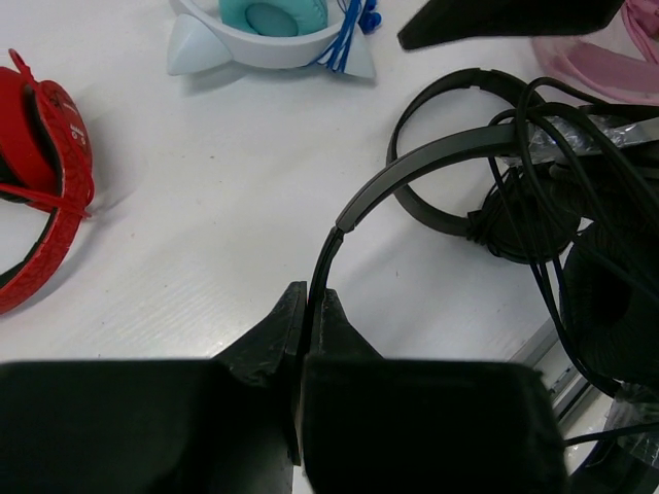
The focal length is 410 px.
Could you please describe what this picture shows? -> A dark gripper is holding a black cable or band over a white surface, with red headphones at the left, a light blue and white pair at the top, and black headphones with tangled cables and a pink item at the right.
For pixel (115, 378) and pixel (403, 106), which is farther from the camera? -> Pixel (403, 106)
Given 26 cm, is pixel (345, 195) nearer the camera than that? Answer yes or no. -> No
the depth at the headphones near (432, 163)? -> Approx. 12.1 cm
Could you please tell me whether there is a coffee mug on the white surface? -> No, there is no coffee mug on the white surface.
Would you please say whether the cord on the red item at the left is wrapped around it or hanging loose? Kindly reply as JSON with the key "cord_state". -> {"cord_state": "wrapped around it"}
Does pixel (589, 127) appear closer to the camera than pixel (159, 254) in this picture? Answer yes or no. -> Yes
